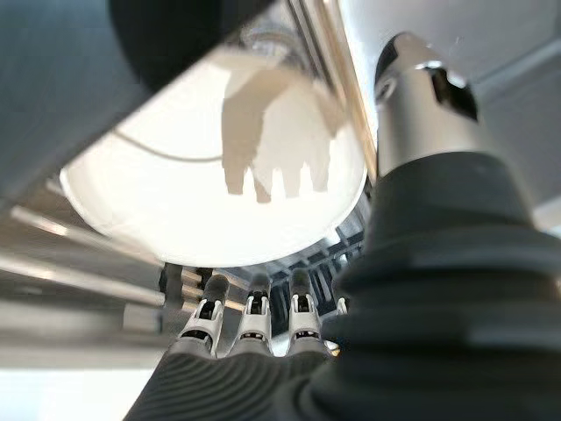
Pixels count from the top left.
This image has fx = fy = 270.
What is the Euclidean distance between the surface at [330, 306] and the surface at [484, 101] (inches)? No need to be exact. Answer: About 13 inches, straight-line.
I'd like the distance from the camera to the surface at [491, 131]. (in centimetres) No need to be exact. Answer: 33 centimetres from the camera.
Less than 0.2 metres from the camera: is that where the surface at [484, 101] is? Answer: Nope.
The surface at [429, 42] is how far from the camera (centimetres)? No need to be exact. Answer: Close to 33 centimetres.
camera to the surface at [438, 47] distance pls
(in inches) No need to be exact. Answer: Estimated at 13 inches.
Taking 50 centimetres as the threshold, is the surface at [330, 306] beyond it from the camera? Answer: Nope.
